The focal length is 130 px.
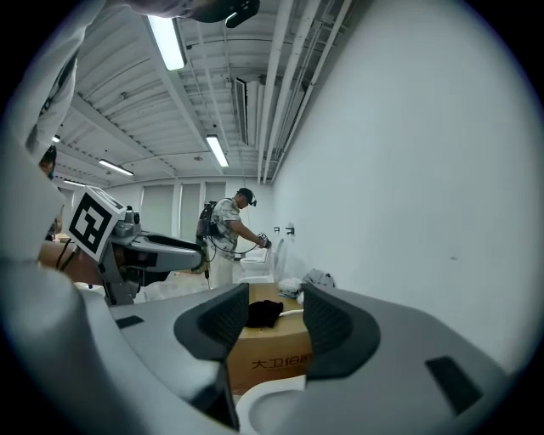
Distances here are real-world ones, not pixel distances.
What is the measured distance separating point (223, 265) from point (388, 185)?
1308mm

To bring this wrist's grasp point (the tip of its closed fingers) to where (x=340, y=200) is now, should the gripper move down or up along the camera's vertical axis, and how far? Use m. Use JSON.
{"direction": "up", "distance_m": 0.192}

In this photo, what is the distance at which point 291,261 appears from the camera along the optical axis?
75.26 inches

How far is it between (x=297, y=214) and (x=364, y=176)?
1.13 m

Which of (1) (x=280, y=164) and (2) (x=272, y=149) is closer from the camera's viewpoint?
(2) (x=272, y=149)

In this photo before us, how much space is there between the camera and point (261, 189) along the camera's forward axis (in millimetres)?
3951

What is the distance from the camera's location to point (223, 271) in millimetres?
1110

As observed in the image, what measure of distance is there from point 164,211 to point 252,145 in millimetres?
3649

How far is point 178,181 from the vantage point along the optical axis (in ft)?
12.16

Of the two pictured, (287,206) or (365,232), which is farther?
(287,206)

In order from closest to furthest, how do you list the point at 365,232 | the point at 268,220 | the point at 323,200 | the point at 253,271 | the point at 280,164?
1. the point at 365,232
2. the point at 323,200
3. the point at 253,271
4. the point at 280,164
5. the point at 268,220

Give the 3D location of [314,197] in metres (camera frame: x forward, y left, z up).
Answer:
(1.223, -0.408, 0.231)

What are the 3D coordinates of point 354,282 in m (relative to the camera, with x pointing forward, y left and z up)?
(0.633, -0.473, -0.359)

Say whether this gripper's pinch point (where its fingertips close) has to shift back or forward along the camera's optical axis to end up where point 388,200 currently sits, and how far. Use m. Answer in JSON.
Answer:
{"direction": "forward", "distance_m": 0.349}

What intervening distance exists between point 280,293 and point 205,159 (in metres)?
3.58

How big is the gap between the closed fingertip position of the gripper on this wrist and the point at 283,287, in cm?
92.5

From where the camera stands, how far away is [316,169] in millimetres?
1177

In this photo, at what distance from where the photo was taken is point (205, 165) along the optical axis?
3.32m

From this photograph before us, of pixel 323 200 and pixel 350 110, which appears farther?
pixel 323 200

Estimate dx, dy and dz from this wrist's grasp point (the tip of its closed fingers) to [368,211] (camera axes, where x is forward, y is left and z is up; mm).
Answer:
(474, -501, 100)

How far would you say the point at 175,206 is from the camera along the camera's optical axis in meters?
3.65

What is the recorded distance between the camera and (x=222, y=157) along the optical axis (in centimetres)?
249.6

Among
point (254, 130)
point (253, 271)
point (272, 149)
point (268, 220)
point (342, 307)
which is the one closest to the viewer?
point (342, 307)

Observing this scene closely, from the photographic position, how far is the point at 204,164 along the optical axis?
10.736ft

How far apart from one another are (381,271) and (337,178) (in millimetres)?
671

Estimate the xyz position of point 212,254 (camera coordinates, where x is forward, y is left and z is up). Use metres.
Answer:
(1.100, 0.558, -0.310)

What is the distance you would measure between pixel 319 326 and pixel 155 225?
17.480ft
